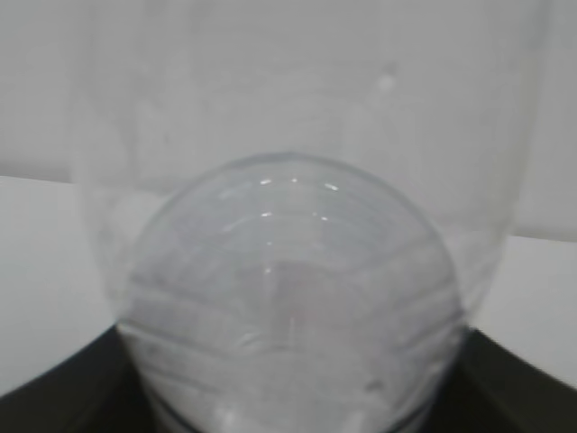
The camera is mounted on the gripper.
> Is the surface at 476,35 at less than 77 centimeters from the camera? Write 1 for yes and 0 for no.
1
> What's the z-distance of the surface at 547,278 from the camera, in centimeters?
Around 36.6 centimeters
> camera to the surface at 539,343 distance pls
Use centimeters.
Around 31.3 centimeters
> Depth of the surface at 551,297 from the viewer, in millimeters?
Around 349 millimeters
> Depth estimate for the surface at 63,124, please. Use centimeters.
Around 41.8 centimeters
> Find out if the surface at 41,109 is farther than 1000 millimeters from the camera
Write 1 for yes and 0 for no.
0
